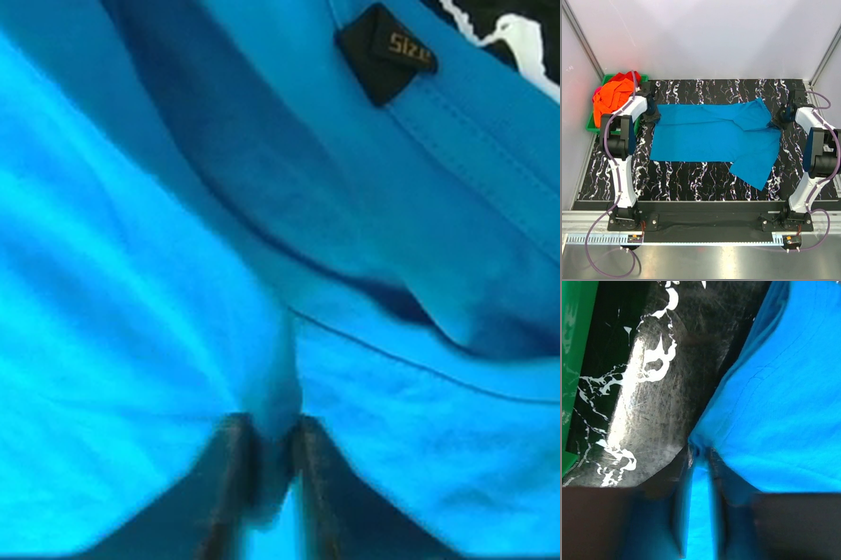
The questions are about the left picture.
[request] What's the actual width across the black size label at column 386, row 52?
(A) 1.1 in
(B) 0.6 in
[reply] (B) 0.6 in
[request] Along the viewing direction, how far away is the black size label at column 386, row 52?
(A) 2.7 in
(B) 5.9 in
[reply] (B) 5.9 in
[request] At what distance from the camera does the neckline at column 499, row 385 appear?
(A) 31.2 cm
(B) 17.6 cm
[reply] (B) 17.6 cm
